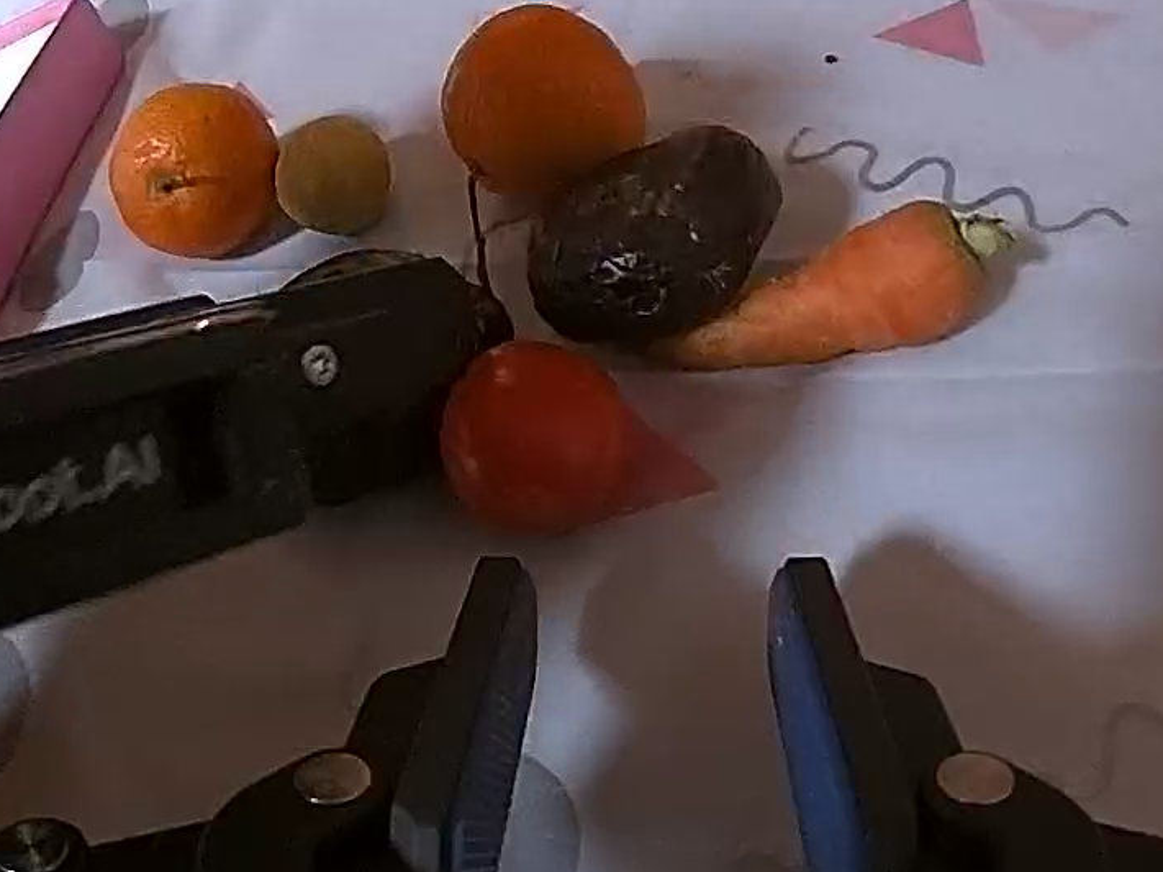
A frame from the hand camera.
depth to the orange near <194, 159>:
20 centimeters.
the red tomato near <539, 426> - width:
3 centimeters.
